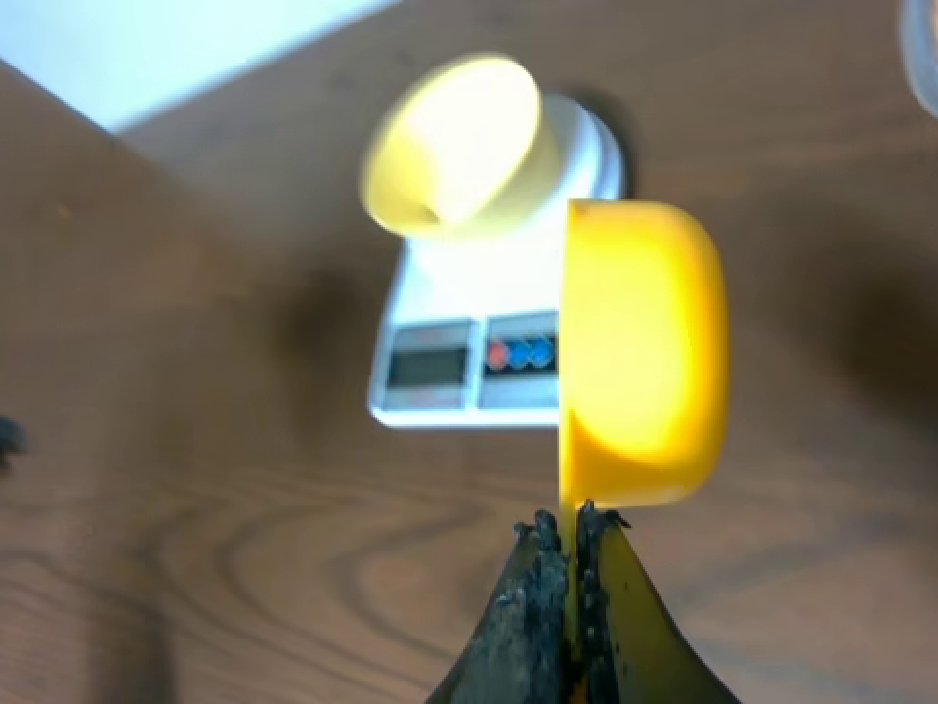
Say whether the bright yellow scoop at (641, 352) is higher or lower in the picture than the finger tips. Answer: higher
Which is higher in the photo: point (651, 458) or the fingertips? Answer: point (651, 458)
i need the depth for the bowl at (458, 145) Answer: 40.4 centimetres
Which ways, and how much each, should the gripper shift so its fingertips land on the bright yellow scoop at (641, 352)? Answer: right: 1.4 centimetres / up: 2.8 centimetres / forward: 2.1 centimetres
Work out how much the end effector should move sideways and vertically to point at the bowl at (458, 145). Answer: left: 6.2 centimetres / up: 2.1 centimetres
